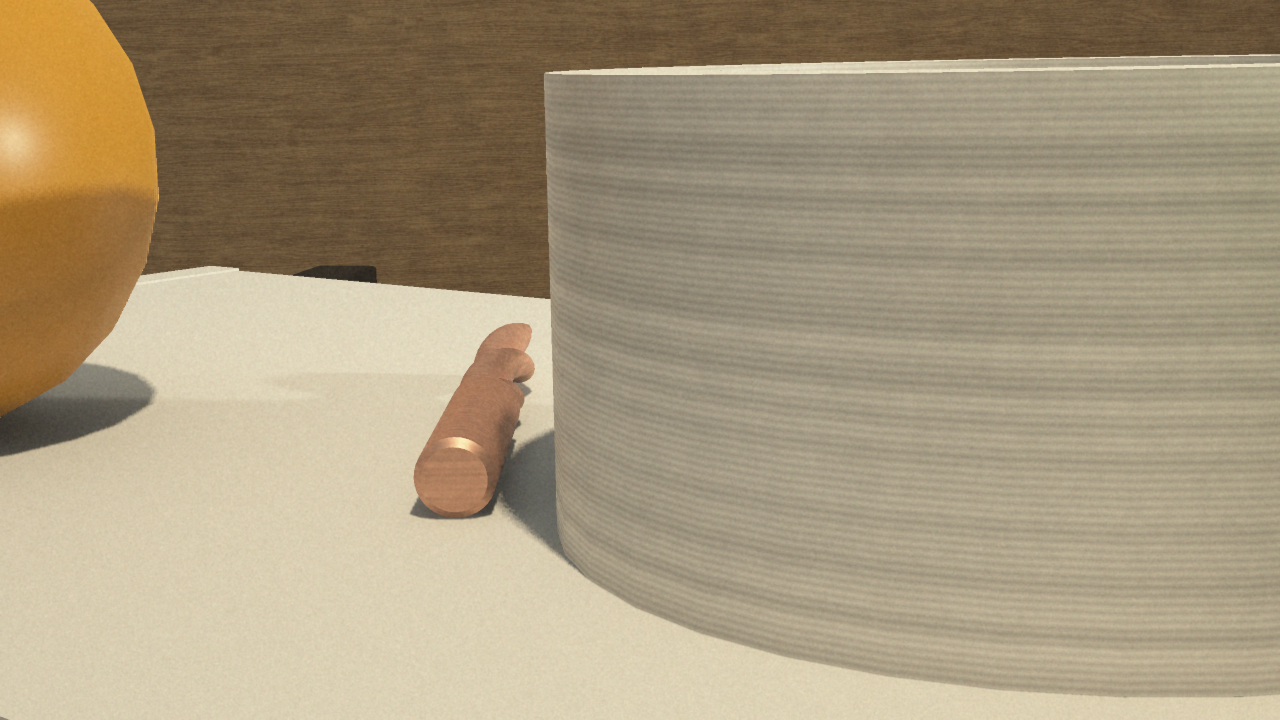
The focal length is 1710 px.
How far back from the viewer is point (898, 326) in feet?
0.436

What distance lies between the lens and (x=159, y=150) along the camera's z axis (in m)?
3.622

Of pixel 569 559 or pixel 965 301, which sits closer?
pixel 965 301

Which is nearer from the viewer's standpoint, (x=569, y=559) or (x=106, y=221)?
(x=569, y=559)

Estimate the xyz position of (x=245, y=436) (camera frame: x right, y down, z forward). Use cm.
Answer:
(-5.3, 1.0, 23.1)

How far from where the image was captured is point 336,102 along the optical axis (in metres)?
3.645

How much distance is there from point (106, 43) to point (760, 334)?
0.409ft

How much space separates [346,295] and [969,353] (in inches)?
9.85

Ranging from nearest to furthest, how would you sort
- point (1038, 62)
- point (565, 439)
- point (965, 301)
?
1. point (965, 301)
2. point (565, 439)
3. point (1038, 62)

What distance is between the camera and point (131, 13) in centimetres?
356.7

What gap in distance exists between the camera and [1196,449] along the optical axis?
129mm

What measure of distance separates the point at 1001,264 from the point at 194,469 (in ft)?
0.392

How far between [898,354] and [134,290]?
280 mm

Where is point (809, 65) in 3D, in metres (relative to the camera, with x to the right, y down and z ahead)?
(0.020, -0.035, 0.206)

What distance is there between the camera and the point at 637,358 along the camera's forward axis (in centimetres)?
15.2

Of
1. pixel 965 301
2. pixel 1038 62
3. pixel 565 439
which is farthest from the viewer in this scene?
pixel 1038 62

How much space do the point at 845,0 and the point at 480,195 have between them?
2.951ft

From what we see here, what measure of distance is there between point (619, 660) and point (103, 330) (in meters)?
0.117

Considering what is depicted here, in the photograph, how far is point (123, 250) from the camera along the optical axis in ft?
0.738

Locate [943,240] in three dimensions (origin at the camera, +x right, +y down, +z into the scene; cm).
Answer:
(2.3, -0.9, 13.1)

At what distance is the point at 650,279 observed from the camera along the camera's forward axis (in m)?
0.149

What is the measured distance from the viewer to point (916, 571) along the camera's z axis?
0.136 m

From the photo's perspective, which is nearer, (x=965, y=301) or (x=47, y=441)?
(x=965, y=301)
